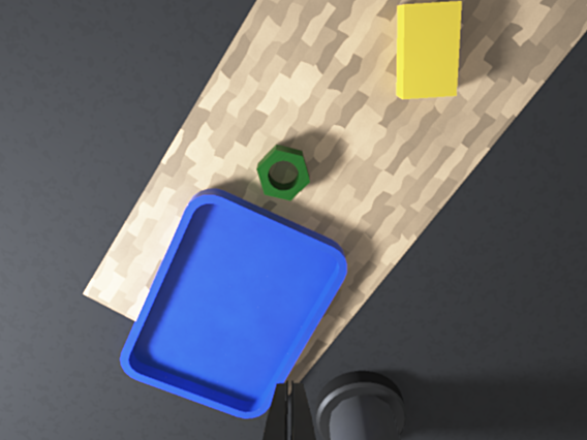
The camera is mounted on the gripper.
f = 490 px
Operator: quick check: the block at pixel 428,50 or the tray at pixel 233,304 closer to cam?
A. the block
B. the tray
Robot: A. the block
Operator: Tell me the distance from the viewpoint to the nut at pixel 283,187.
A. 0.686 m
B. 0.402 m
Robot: B. 0.402 m
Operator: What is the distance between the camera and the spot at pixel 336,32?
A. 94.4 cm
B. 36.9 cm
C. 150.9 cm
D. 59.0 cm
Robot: B. 36.9 cm
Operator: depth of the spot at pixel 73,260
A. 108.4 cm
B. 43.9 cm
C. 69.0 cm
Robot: B. 43.9 cm
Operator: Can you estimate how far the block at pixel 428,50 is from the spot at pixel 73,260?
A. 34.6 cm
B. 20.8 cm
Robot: A. 34.6 cm
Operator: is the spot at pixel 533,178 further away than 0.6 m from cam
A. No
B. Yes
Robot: A. No
